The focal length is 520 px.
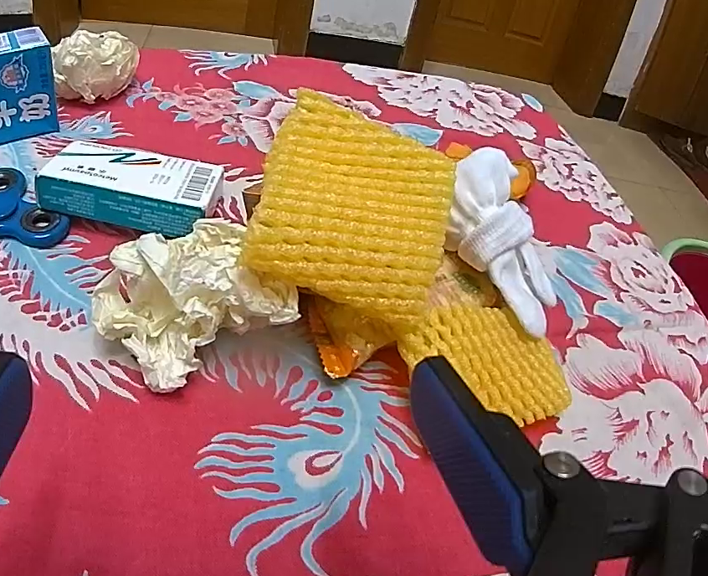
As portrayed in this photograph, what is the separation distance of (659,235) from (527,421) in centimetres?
165.6

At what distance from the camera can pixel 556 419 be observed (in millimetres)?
230

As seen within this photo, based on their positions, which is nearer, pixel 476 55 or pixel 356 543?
pixel 356 543

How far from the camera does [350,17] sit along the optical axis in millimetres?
1608

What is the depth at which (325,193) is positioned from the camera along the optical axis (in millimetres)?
188

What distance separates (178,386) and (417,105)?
12.63 inches

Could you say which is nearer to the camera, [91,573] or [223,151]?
[91,573]

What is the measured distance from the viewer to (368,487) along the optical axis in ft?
0.616

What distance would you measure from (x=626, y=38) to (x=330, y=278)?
228.8cm

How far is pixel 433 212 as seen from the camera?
0.207 m

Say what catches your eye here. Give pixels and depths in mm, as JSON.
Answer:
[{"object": "teal box", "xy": [130, 187], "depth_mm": 223}, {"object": "orange wrapper", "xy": [344, 342], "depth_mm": 211}, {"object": "rolled white sock", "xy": [495, 234], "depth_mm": 227}, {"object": "spinner", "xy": [1, 221], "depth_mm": 210}, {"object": "crumpled tissue", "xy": [181, 300], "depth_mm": 182}]

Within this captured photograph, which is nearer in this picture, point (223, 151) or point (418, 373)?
point (418, 373)

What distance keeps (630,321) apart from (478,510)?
0.249 m

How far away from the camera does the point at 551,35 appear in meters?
2.013

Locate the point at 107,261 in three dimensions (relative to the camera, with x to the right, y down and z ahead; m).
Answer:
(-0.116, -0.011, 0.224)

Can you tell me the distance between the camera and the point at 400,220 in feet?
0.651

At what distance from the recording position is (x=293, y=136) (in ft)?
0.634

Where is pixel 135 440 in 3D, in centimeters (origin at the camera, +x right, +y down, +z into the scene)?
(-7.7, 5.9, 17.3)
